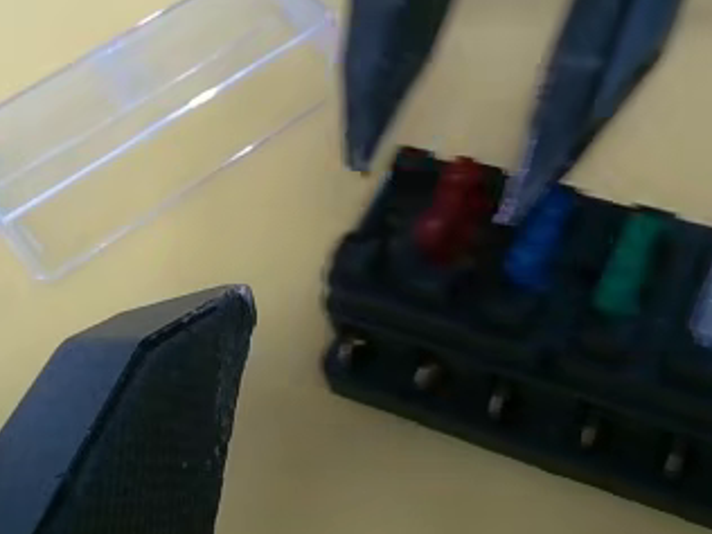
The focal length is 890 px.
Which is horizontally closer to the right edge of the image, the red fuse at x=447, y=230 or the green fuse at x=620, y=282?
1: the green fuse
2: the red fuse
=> 1
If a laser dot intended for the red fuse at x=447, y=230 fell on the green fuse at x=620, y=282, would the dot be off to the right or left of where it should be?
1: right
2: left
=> 1
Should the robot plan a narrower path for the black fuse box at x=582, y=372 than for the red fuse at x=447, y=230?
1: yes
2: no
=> 2
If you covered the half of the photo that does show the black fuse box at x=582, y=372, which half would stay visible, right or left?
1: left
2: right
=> 1
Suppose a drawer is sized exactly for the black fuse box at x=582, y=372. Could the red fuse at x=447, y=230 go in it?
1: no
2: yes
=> 2
